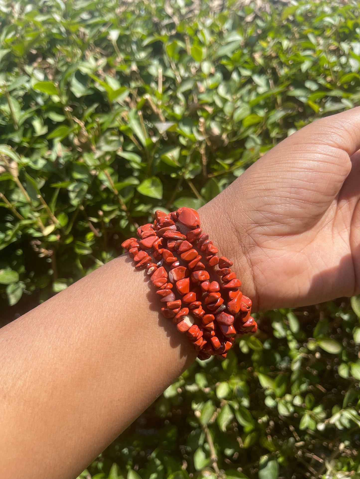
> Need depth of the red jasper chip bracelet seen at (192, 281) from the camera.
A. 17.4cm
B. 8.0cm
A.
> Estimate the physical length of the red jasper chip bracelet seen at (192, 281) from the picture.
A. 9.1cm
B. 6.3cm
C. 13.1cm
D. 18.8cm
B.
